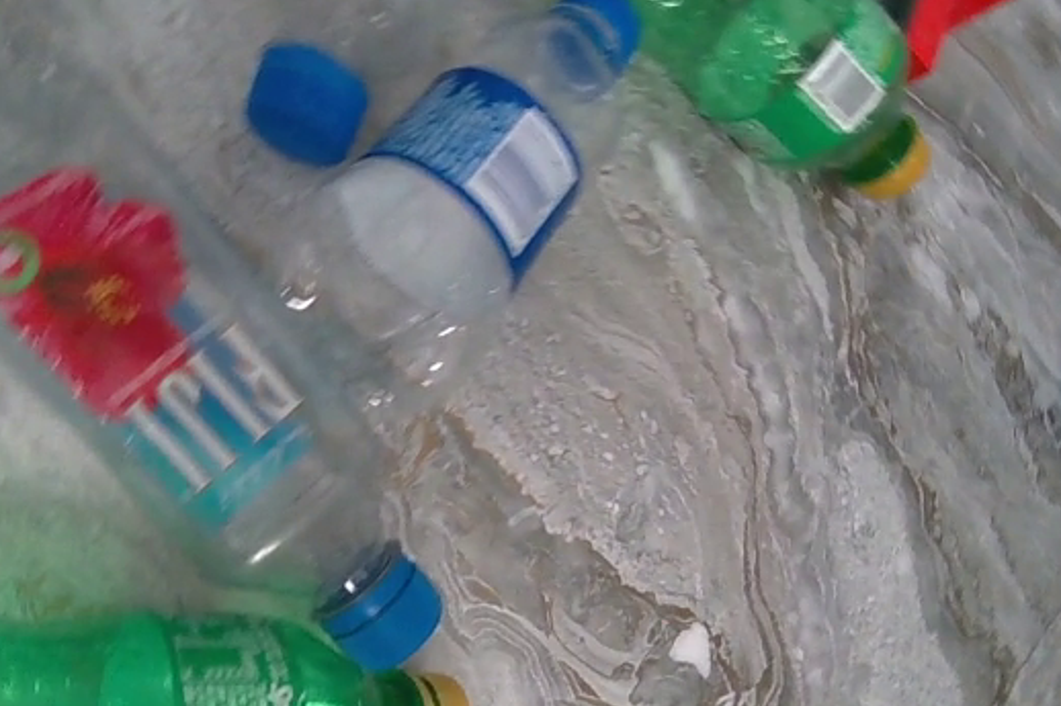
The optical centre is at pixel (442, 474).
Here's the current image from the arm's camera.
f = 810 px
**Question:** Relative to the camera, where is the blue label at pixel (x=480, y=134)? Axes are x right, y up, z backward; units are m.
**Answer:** [0.010, 0.089, -0.209]

